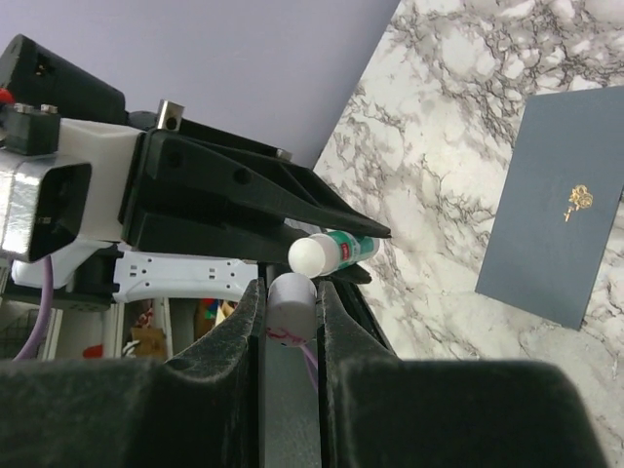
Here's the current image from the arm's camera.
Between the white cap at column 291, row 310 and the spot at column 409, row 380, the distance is 9.8 centimeters.
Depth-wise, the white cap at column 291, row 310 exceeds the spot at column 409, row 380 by 9.6 centimeters.
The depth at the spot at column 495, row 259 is 41.4 centimeters.
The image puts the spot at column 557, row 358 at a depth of 34.8 centimeters.
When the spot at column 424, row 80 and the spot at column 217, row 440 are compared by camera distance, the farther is the spot at column 424, row 80.
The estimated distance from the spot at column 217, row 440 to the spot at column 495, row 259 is 41.5 centimeters.
